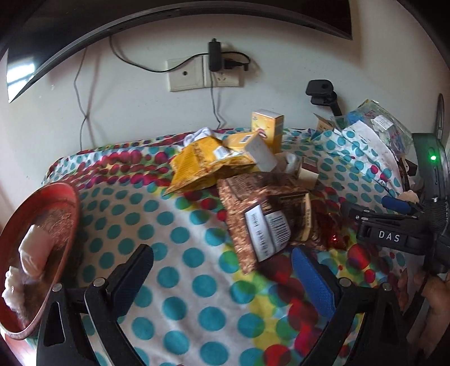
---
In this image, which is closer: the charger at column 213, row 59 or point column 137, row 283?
The nearer one is point column 137, row 283.

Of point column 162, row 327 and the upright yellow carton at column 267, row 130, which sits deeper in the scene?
That would be the upright yellow carton at column 267, row 130.

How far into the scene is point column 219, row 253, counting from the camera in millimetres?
I'd say 175 millimetres.

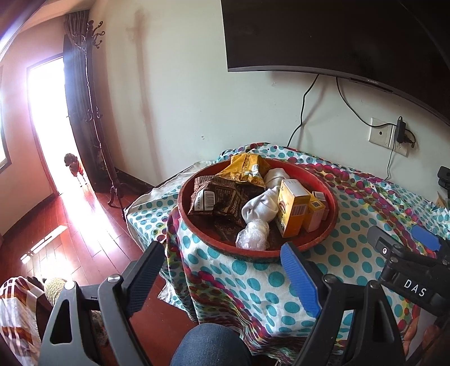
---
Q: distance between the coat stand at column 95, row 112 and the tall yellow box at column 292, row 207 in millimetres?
Roughly 1366 millimetres.

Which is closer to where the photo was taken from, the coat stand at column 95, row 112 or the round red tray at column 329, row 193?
The round red tray is nearer.

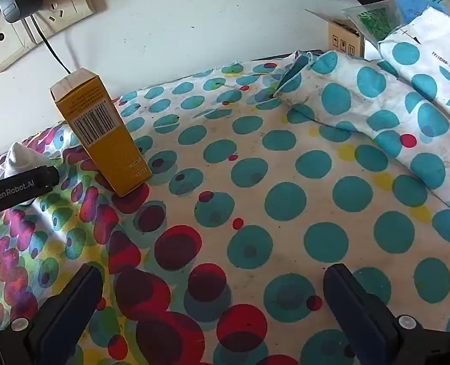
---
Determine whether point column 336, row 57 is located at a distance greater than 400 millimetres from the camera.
No

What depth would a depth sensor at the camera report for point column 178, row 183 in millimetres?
Its depth is about 176 millimetres.

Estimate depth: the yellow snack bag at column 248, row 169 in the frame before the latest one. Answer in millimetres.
I'd say 392 millimetres.

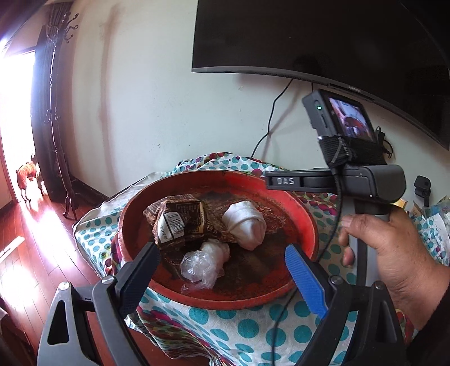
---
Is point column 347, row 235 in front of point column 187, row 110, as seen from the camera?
Yes

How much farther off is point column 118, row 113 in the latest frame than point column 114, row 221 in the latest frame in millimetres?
by 288 millimetres

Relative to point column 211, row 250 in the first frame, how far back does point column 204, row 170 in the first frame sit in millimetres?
By about 28 millimetres.

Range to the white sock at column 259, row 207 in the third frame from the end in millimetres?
About 281 millimetres.

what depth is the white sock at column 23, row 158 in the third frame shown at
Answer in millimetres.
Maybe 187 millimetres.

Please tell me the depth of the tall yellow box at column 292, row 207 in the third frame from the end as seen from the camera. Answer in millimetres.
Roughly 239 millimetres from the viewpoint.

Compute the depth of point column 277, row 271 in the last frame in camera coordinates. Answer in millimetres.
I'd say 221 millimetres.

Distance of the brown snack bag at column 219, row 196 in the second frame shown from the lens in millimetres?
Roughly 313 millimetres from the viewpoint.

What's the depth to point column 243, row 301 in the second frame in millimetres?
Close to 285 millimetres.

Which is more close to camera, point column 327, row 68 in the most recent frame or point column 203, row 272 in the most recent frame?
Point column 203, row 272 in the most recent frame is in front.

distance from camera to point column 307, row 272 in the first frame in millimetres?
Approximately 85 millimetres.

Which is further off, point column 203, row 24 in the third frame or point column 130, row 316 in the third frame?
I'd go with point column 203, row 24 in the third frame.

